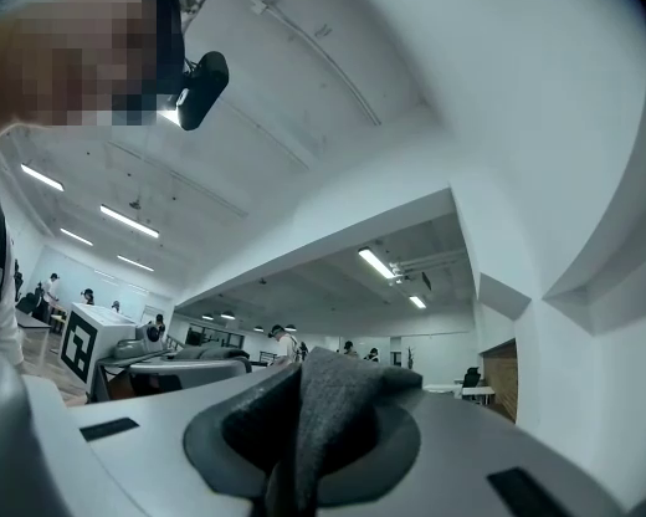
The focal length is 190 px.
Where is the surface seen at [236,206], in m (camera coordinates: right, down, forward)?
(-1.617, -1.001, 3.301)

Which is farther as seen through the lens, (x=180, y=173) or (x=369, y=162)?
(x=180, y=173)

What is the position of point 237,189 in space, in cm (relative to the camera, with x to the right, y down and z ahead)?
(-143.0, -120.1, 294.2)

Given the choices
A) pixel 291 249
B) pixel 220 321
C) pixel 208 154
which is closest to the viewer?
pixel 291 249

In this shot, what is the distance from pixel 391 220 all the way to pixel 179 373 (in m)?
1.388

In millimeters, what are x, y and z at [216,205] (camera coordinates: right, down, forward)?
(-2142, -1112, 3440)

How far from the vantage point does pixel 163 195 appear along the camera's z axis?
315.6cm

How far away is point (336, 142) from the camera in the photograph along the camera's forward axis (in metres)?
2.111

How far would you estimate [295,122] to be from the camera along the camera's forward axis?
77.87 inches

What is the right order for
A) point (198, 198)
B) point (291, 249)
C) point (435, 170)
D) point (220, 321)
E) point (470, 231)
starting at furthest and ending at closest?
point (220, 321), point (198, 198), point (291, 249), point (435, 170), point (470, 231)

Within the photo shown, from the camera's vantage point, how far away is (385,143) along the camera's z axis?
151.3 centimetres

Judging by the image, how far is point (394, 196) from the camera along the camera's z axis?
48.42 inches

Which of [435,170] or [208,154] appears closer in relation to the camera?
[435,170]

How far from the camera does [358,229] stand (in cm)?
144.1

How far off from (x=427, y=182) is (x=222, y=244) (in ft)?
12.692

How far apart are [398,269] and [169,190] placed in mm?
4829

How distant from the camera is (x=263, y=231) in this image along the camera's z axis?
2482mm

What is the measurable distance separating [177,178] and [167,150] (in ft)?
1.762

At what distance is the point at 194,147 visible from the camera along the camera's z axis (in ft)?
7.129

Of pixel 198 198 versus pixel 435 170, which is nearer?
pixel 435 170

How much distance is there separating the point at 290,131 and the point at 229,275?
224.2cm

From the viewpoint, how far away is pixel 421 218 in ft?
4.041

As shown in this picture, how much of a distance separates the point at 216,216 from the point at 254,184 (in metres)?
1.531
